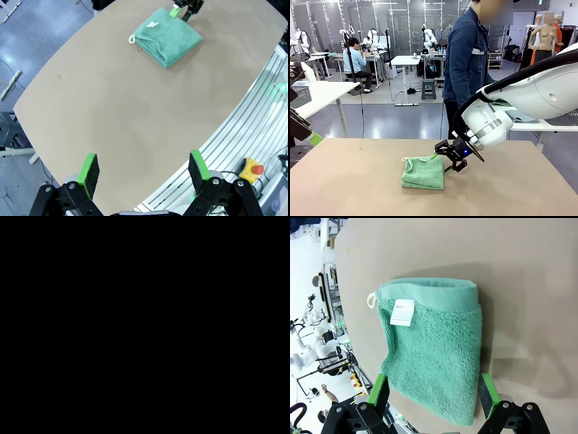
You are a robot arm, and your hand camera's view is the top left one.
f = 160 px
Q: How far does the towel seen at (166, 37) sit from the surface at (225, 156) in m?
A: 0.490
Q: the camera and the towel seen at (166, 37) more than 0.4 meters apart?
A: Yes.
Q: Depth order question: does the surface at (260, 108) come after the surface at (146, 76) going away from the camera?
A: Yes.
Q: What distance separates the surface at (225, 156) from the camera in m?
A: 0.569
Q: ok so the surface at (62, 38) and the surface at (140, 202), which one is further away from the camera in this shot
A: surface at (62, 38)
Q: What's the length of the vector from the surface at (146, 76) to the surface at (140, 202) in m?
A: 0.389
